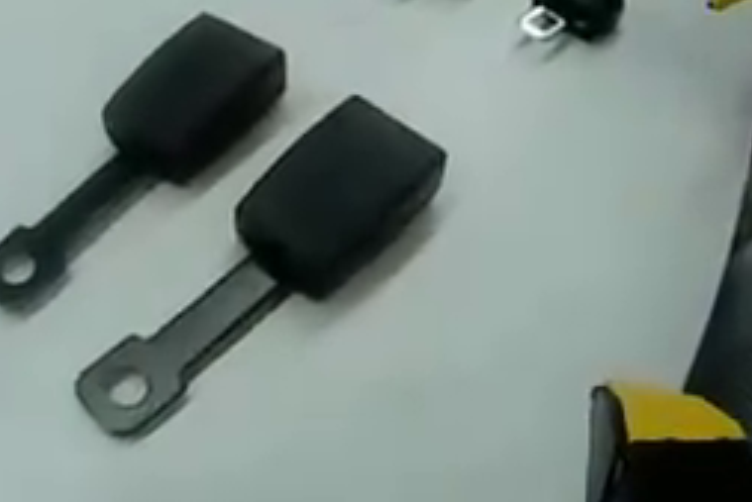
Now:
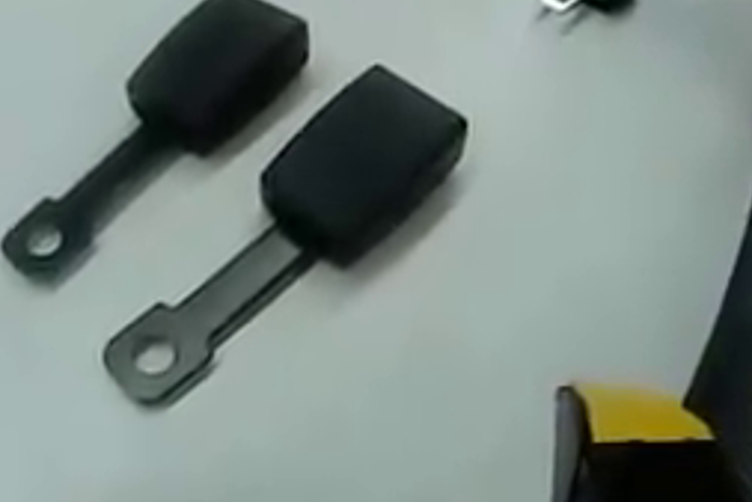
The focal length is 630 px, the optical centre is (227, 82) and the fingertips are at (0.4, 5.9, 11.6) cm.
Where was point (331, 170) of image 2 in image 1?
[307, 202]
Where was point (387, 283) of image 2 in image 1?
[364, 316]
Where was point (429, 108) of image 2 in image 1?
[407, 140]
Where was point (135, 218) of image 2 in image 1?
[109, 247]
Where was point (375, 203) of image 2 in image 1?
[352, 235]
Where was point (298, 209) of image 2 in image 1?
[274, 241]
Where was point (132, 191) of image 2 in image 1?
[106, 220]
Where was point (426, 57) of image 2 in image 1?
[405, 87]
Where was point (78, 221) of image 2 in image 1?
[52, 249]
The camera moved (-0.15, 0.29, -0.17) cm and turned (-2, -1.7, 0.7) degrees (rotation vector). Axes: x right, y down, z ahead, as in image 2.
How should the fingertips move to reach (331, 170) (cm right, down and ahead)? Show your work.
Match in image 1: (307, 202)
Lens distortion: small
Without the rotation = (307, 202) rotated by (2, 1.7, -0.7) degrees = (327, 179)
Shift in y = 179 − 170 = 9 px, too small to triangulate
Estimated depth ≈ 21.6 cm
Right of the camera = (x − centre x) × depth ÷ focal length = (331 − 227) × 21.6 ÷ 630 = 3.6 cm
Down from the camera = (y − centre y) × depth ÷ focal length = (170 − 82) × 21.6 ÷ 630 = 3.0 cm
From the fingertips = (right, down, depth) − fingertips = (3.6, 3.0, 21.6) − (0.4, 5.9, 11.6) = (3.2, -2.9, 10.0) cm
Between the fingers? no
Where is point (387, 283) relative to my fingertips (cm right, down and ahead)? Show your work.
Match in image 1: (364, 316)
Lens distortion: too large to triangulate
Estimated depth ≈ 20.7 cm
Right of the camera ≈ 5.6 cm
Down from the camera ≈ 7.0 cm
From the fingertips = (right, down, depth) − fingertips = (5.6, 7.0, 20.7) − (0.4, 5.9, 11.6) = (5.2, 1.1, 9.1) cm
Between the fingers? no
